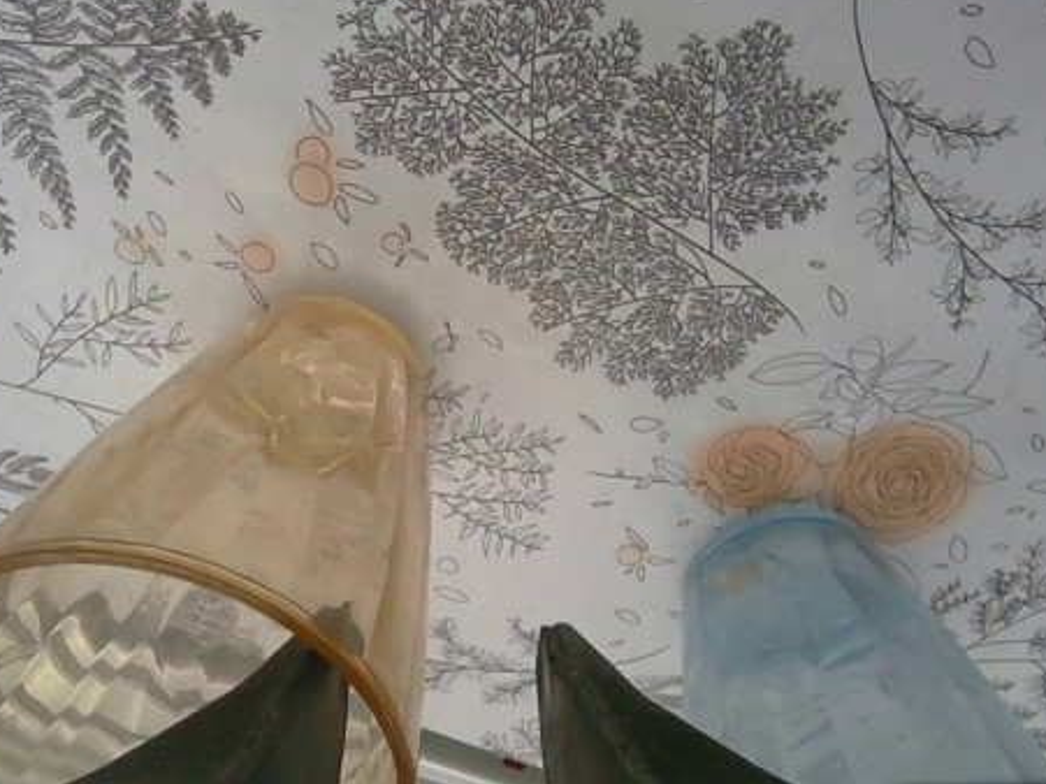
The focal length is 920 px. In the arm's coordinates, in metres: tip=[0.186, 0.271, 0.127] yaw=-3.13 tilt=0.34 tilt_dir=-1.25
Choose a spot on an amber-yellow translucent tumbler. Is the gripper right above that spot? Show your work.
Amber-yellow translucent tumbler: pixel (17, 690)
Going straight down, the gripper lands at: (441, 640)
Gap right in the image: about -0.069 m
Gap up in the image: about -0.008 m
Image right, in the arm's axes = (cos(yaw), sin(yaw)) = (cos(-3.13), sin(-3.13)) = (-1.000, -0.012)
Image up, in the arm's axes = (-sin(yaw), cos(yaw)) = (0.012, -1.000)
Move = gap right * image right + gap up * image up = -0.069 * (-1.000, -0.012) + (-0.008) * (0.012, -1.000) = (0.069, 0.009) m
Target = tip + move = (0.186, 0.271) + (0.069, 0.009) = (0.255, 0.280) m
Distance to move = sqrt(0.069^2 + 0.009^2) = 0.070 m
Lined up (within 0.02 m)? 0.070 >= 0.02, so no
